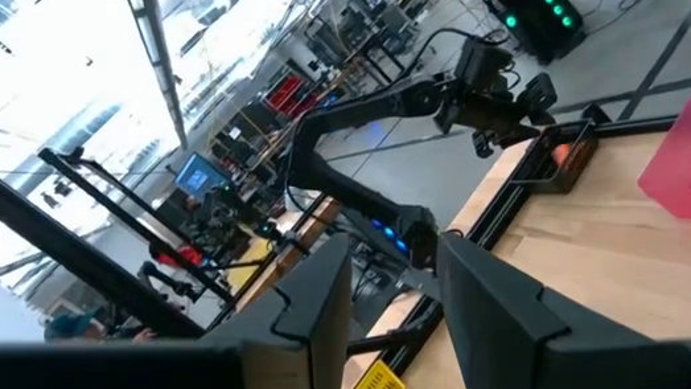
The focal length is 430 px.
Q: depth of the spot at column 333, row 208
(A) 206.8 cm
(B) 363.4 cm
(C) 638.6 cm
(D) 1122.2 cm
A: A
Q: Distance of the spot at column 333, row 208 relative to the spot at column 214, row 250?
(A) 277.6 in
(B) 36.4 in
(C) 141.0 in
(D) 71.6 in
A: B
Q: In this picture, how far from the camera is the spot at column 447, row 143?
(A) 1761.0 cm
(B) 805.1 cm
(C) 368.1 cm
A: C
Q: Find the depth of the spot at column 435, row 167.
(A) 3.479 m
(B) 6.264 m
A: A
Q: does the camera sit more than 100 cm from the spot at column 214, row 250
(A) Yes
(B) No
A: A
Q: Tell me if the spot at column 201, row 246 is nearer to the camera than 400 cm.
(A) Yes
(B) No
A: A
